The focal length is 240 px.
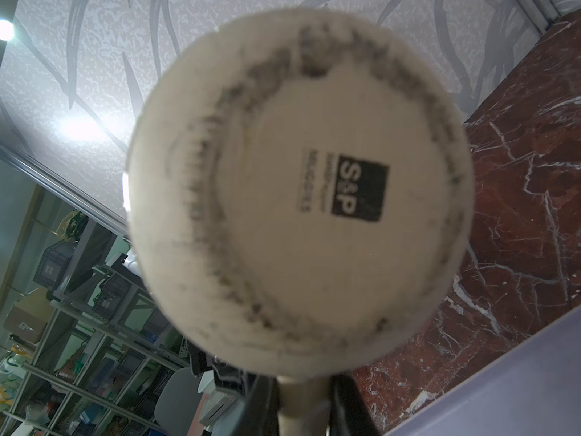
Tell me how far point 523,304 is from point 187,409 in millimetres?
1501

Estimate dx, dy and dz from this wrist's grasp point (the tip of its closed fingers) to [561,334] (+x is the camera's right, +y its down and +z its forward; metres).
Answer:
(0.235, 0.044, 0.110)

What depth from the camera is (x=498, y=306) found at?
26.3 centimetres

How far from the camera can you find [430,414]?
9.99 inches

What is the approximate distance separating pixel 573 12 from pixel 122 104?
97.5cm

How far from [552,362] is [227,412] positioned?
732 millimetres

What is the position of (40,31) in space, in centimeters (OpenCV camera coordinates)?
(-57.4, -40.4, 59.4)

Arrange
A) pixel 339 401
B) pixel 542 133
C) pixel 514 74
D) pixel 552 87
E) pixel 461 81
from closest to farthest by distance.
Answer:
pixel 339 401, pixel 542 133, pixel 552 87, pixel 514 74, pixel 461 81

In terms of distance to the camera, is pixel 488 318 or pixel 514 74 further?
pixel 514 74

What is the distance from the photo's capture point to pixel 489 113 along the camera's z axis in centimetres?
47.3

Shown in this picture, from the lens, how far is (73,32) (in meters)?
0.591

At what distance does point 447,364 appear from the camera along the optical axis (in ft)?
0.898

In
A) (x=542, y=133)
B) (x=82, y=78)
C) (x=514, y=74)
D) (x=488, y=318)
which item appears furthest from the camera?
(x=82, y=78)

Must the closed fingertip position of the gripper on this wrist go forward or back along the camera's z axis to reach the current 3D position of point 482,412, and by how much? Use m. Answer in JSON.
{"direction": "forward", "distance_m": 0.128}

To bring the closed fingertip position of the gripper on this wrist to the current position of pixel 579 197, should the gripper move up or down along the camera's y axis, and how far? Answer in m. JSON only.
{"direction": "up", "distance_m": 0.073}

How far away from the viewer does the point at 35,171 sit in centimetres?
68.3

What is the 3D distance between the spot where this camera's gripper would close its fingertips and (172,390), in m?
1.577

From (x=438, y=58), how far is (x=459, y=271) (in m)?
0.496

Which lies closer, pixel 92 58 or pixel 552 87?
pixel 552 87

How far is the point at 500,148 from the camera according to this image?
395mm

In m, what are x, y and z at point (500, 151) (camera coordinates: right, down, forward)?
(0.349, -0.103, 0.392)

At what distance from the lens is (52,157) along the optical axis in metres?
0.698

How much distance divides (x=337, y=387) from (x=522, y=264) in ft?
1.060

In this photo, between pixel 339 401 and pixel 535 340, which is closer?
pixel 339 401

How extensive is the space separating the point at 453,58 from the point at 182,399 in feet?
5.569

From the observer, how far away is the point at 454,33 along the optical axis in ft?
1.788

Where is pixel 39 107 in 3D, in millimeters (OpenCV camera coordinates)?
(-637, -263, 654)
